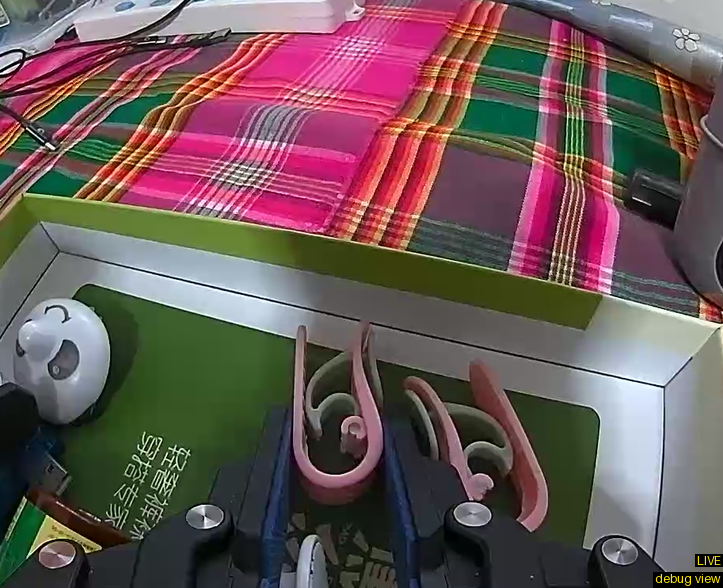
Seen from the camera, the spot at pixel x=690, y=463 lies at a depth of 10 cm.
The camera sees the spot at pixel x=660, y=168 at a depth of 19 cm.
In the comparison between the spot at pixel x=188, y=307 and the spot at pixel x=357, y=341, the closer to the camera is the spot at pixel x=357, y=341.
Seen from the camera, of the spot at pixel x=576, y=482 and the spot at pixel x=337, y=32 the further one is the spot at pixel x=337, y=32.
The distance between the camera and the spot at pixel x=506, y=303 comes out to 12 cm.
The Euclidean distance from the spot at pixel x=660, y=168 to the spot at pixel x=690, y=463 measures 15 cm.
